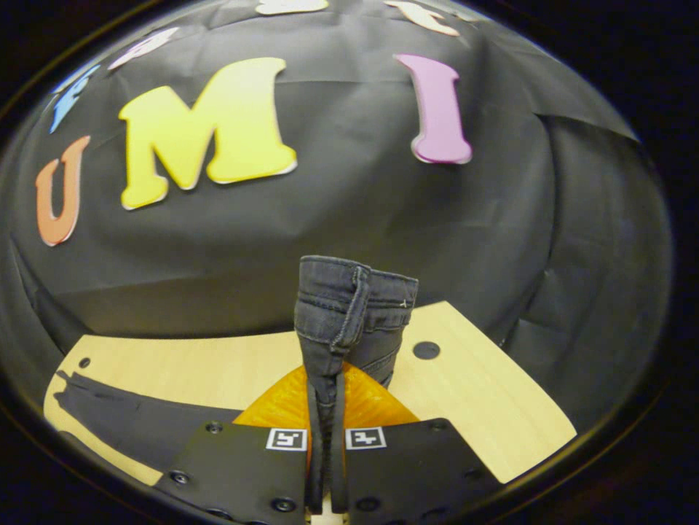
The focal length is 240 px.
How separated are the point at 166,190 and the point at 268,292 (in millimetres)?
326

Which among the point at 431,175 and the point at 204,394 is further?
the point at 431,175

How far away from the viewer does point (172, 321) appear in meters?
0.441

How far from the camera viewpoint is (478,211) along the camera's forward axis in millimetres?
524

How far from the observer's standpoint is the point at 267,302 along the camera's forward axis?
0.484m

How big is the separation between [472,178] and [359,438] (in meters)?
0.595

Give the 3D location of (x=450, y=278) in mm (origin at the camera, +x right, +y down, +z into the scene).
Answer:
(273, 46, 588)

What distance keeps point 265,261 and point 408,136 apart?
0.410 metres

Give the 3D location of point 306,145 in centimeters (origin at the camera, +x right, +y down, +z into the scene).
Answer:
(-7.2, -24.3, 37.3)

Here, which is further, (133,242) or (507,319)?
(507,319)

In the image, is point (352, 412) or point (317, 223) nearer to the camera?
point (352, 412)

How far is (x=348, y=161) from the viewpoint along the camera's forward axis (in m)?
0.403

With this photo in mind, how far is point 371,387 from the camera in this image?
105 millimetres

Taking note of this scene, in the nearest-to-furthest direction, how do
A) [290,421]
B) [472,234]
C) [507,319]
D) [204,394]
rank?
[290,421] → [204,394] → [472,234] → [507,319]

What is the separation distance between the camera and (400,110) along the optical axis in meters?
0.373

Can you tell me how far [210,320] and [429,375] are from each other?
49.1 centimetres

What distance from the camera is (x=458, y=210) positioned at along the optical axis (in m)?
0.505

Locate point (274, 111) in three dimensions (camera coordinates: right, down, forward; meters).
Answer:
(-0.128, -0.318, 0.331)

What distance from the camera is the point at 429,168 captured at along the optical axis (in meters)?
0.439

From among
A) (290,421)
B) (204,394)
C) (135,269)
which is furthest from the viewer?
(135,269)

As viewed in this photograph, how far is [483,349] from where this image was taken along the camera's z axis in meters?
0.390

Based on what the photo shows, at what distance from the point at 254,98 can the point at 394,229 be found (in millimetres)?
419

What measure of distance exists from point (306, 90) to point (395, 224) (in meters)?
0.363
